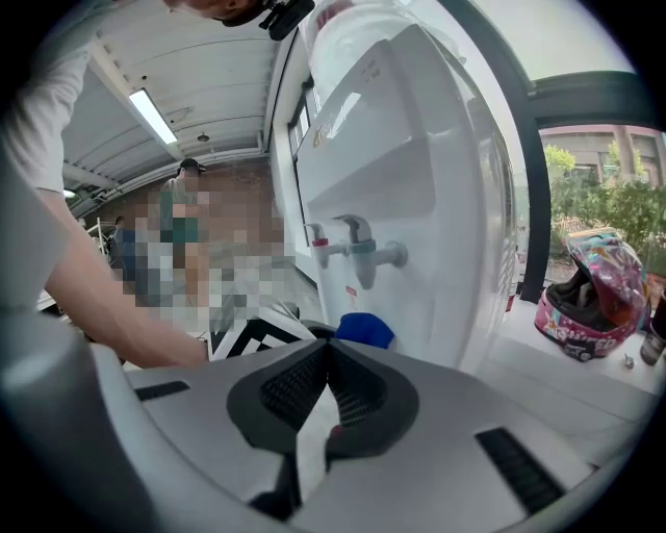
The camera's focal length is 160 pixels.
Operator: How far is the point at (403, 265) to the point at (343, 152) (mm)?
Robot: Roughly 132 mm.
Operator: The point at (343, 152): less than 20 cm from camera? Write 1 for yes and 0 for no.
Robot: 1
